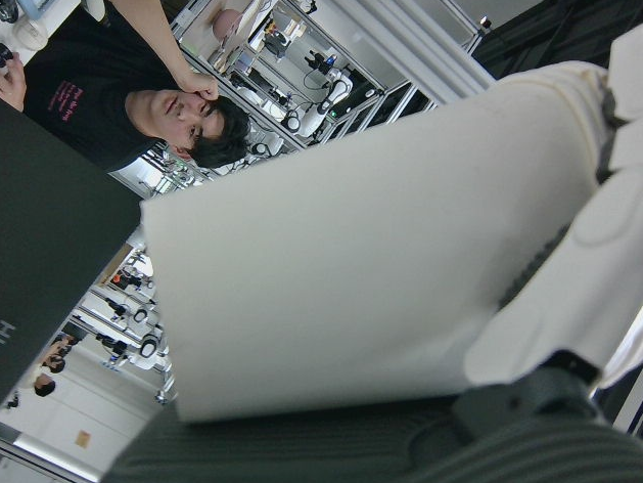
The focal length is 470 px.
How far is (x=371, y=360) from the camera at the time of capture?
95mm

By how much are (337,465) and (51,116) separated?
1.315 metres

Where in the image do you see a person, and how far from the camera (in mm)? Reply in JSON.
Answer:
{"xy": [109, 87], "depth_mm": 1194}

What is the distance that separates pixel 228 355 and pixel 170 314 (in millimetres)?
15

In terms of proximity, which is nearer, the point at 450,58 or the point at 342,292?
the point at 342,292

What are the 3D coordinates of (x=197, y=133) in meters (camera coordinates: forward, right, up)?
(1.182, -0.307, 0.268)

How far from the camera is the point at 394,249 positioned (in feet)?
0.307

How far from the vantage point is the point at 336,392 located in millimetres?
97

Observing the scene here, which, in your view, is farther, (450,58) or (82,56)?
(82,56)

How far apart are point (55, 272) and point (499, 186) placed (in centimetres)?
59.1

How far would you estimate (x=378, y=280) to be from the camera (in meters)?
0.093

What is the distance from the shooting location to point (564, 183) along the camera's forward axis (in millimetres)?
99

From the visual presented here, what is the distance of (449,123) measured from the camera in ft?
0.341

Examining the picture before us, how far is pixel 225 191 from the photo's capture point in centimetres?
10.3

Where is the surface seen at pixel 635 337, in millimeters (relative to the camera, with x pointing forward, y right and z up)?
(94, 63, -19)

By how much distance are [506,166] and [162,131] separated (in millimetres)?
1209

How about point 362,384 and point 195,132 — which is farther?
point 195,132

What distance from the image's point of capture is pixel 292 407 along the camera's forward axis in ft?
0.326
